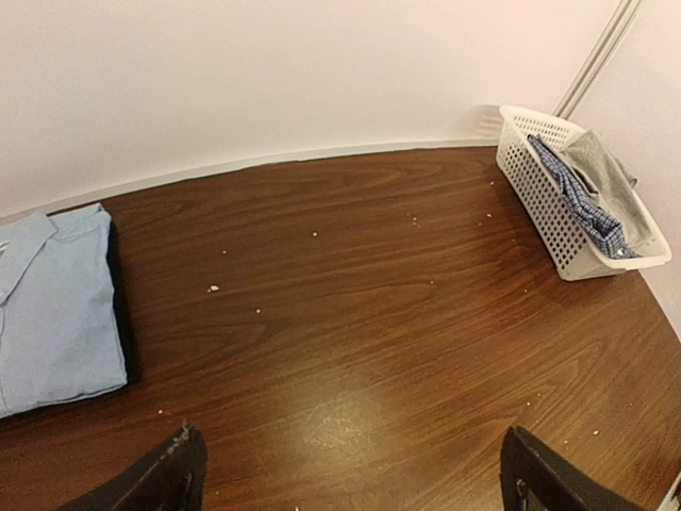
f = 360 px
the light blue shirt @ (60, 343) L/R of the jaws: left
sideways move to the blue striped cloth @ (601, 228): right by 31.3 centimetres
jaw tips to the light blue shirt @ (60, 343) forward along the approach axis: 12.3 centimetres
measured depth of the blue striped cloth @ (601, 228): 37.2 centimetres
